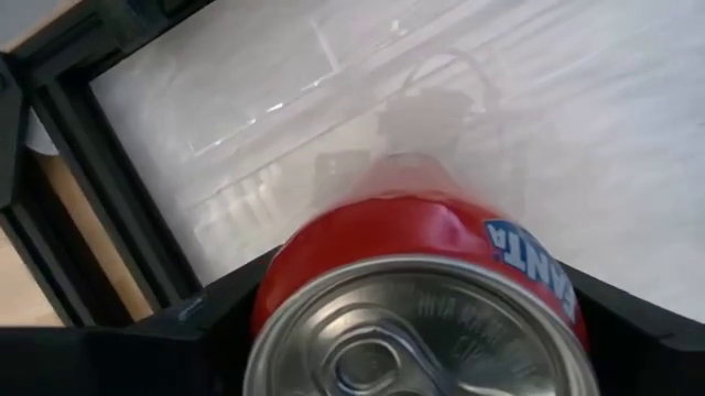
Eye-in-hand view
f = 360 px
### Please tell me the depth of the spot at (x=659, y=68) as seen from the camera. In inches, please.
5.8 inches

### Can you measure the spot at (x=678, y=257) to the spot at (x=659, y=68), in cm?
8.6 centimeters

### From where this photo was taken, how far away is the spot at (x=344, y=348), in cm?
6.3 centimeters

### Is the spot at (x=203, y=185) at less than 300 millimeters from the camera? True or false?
true

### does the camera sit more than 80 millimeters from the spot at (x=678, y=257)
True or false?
true

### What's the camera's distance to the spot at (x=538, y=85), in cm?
15.7 centimeters

